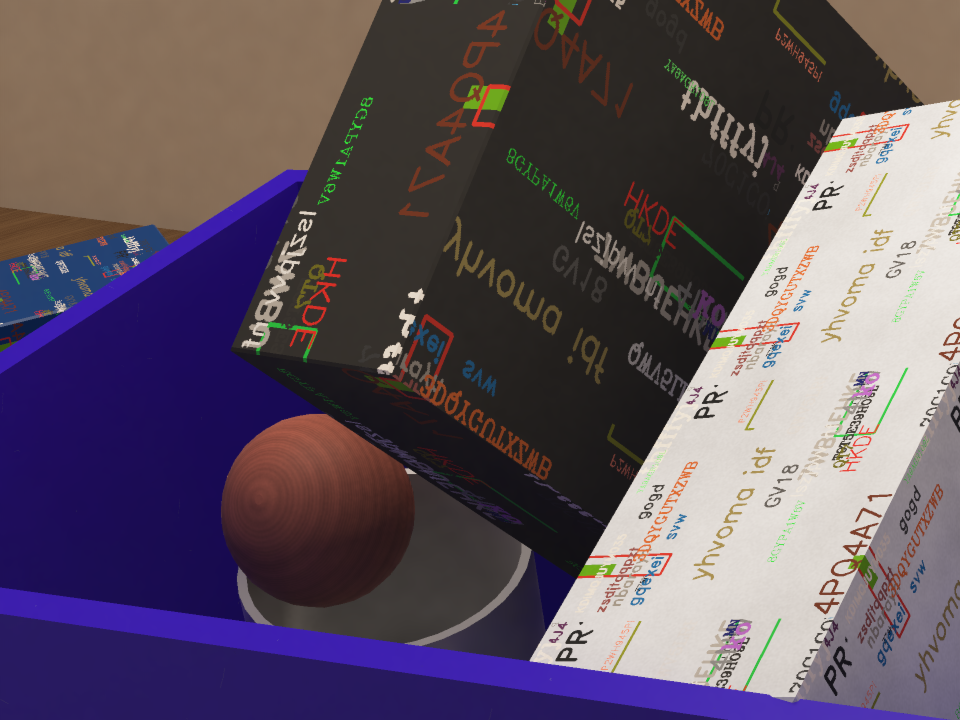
Out of the surface at 825,393 and the surface at 201,522, the one further from the camera is the surface at 201,522.
In camera coordinates, the ball @ 316,512 has a depth of 750 mm.
The z-distance from the camera to the surface at 958,343 is 575 mm.
Going straight from the ball @ 316,512 to the surface at 551,240 covers 139 mm.
